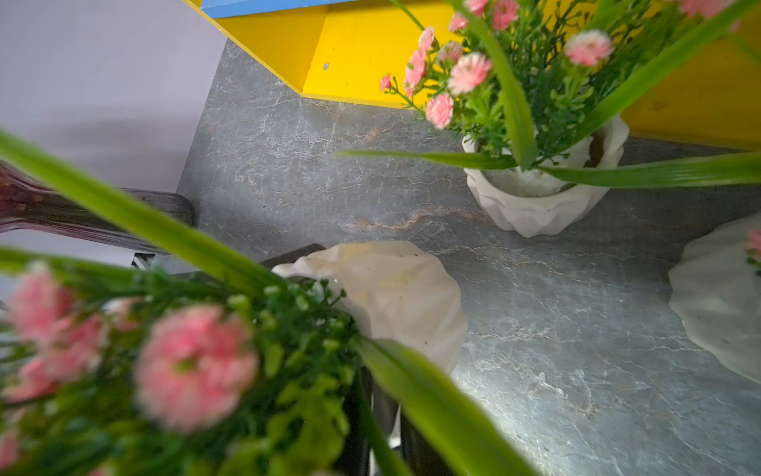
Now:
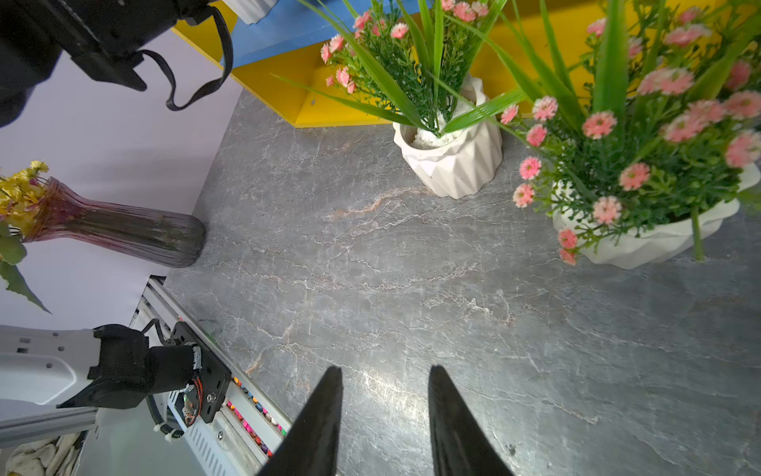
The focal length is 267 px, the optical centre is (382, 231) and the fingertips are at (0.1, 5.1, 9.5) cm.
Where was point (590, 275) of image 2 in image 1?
[716, 380]
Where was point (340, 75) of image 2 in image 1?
[433, 104]
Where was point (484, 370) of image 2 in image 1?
[551, 463]
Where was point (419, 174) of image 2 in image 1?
[488, 208]
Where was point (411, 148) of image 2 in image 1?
[492, 186]
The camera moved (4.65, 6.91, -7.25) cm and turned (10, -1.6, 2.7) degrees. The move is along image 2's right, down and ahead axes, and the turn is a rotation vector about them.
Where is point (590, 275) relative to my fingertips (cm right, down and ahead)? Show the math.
Match in image 1: (716, 380)
Lens distortion: small
Without the rotation = (716, 380) rotated by (-10, 1.6, -2.7) degrees = (789, 437)
Parallax in x = 789 − 590 = 199 px
Pixels from centre = 789 − 382 = 407 px
Depth = (focal length × move right − pixels from centre × move ahead) / parallax = (267 × 4.65 − 407 × (-7.25)) / 199 = (1241.55 − (-2950.75)) / 199 = 4192.3 / 199 = 21.1 cm
Right of the camera ≈ 16.5 cm
Down from the camera ≈ 3.3 cm
From the fingertips = (right, down, depth) − fingertips = (16.5, 3.3, 21.1) − (0.1, 5.1, 9.5) = (16.4, -1.8, 11.6) cm
Would closing now pinch that exact spot? no
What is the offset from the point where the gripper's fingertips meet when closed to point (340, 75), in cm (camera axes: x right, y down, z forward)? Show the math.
Match in image 1: (433, 104)
Lens distortion: small
Without the rotation = (433, 104) rotated by (-10, 1.6, -2.7) degrees = (433, 155)
Parallax in x = 433 − 340 = 93 px
Pixels from centre = 433 − 382 = 51 px
Depth = (focal length × move right − pixels from centre × move ahead) / parallax = (267 × 4.65 − 51 × (-7.25)) / 93 = (1241.55 − (-369.75)) / 93 = 1611.3 / 93 = 17.3 cm
Right of the camera ≈ -2.7 cm
Down from the camera ≈ -9.4 cm
From the fingertips = (right, down, depth) − fingertips = (-2.7, -9.4, 17.3) − (0.1, 5.1, 9.5) = (-2.8, -14.5, 7.8) cm
Would closing now pinch that exact spot? no
